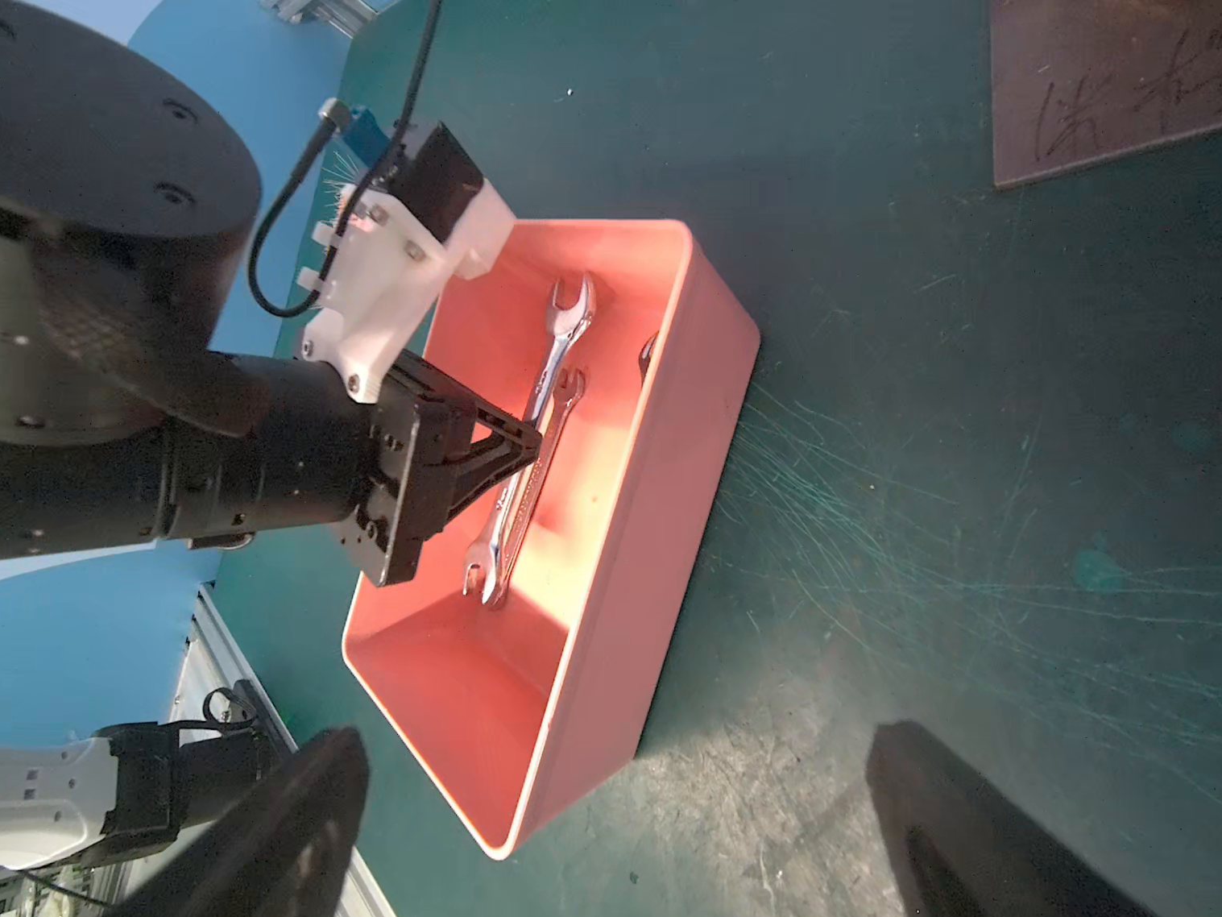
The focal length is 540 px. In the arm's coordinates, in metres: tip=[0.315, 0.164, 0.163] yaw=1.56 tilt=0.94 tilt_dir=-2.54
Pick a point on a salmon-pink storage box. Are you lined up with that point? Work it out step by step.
Salmon-pink storage box: pixel (515, 693)
Going straight down, the gripper lands at: (848, 694)
Error right in the image ≈ -0.176 m
Error up in the image ≈ -0.012 m
Image right, in the arm's axes = (cos(yaw), sin(yaw)) = (cos(1.56), sin(1.56)) = (0.011, 1.000)
Image up, in the arm's axes = (-sin(yaw), cos(yaw)) = (-1.000, 0.011)
Move = error right · image right + error up · image up = -0.176 · (0.011, 1.000) + (-0.012) · (-1.000, 0.011) = (0.010, -0.176) m
Target = tip + move = (0.315, 0.164) + (0.010, -0.176) = (0.325, -0.012) m
Length of the move = √(0.010² + (-0.176)²) = 0.176 m
Lined up (within 0.02 m)? 0.176 ≥ 0.02, so no
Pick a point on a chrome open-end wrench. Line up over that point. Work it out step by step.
Chrome open-end wrench: pixel (564, 320)
Going straight down, the gripper lands at: (848, 694)
Error right in the image ≈ -0.126 m
Error up in the image ≈ 0.180 m
Image right, in the arm's axes = (cos(yaw), sin(yaw)) = (cos(1.56), sin(1.56)) = (0.011, 1.000)
Image up, in the arm's axes = (-sin(yaw), cos(yaw)) = (-1.000, 0.011)
Move = error right · image right + error up · image up = -0.126 · (0.011, 1.000) + 0.180 · (-1.000, 0.011) = (-0.181, -0.124) m
Target = tip + move = (0.315, 0.164) + (-0.181, -0.124) = (0.134, 0.040) m
Length of the move = √((-0.181)² + (-0.124)²) = 0.219 m
Lined up to begin with (within 0.02 m)? 0.219 ≥ 0.02, so no
